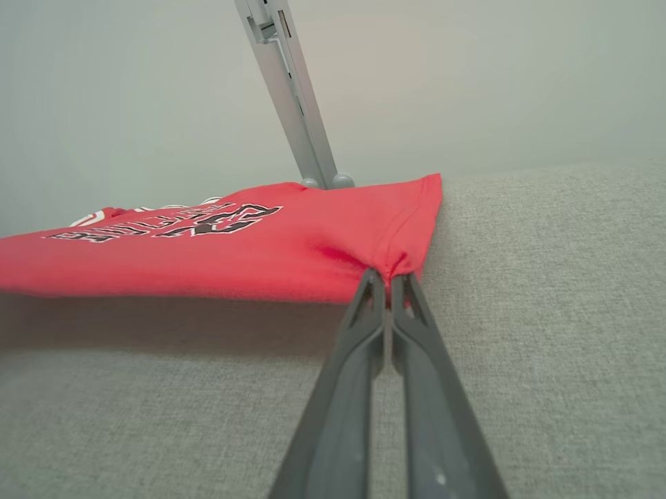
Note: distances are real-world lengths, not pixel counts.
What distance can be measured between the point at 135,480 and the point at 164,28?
616mm

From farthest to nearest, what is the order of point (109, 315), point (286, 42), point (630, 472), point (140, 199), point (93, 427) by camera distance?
point (140, 199) > point (286, 42) > point (109, 315) > point (93, 427) > point (630, 472)

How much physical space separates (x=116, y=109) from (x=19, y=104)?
22.3cm

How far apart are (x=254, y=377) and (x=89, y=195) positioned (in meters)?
0.85

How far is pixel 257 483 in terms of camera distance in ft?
0.45

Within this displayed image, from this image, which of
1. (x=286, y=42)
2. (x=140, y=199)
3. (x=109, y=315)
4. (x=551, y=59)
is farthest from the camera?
(x=140, y=199)

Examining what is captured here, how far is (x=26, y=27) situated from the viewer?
1.967 feet

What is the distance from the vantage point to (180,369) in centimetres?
19.6

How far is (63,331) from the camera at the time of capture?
0.26 m

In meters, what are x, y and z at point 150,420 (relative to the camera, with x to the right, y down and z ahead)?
(-0.088, 0.083, 0.176)

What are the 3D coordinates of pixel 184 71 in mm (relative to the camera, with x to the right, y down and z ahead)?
(-243, -292, 586)

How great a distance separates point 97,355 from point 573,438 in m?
0.26

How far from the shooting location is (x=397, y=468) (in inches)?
4.96

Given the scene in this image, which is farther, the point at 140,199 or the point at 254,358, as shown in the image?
the point at 140,199

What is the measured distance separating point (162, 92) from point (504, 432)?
70.2cm

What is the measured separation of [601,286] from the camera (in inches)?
6.19

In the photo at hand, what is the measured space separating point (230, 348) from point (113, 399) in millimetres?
65

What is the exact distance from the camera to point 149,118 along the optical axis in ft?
2.17

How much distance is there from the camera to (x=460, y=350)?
0.505 feet

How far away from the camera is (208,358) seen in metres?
0.20

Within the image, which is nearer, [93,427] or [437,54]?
[93,427]

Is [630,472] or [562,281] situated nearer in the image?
[630,472]

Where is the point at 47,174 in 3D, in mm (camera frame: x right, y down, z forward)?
(-635, -167, 821)
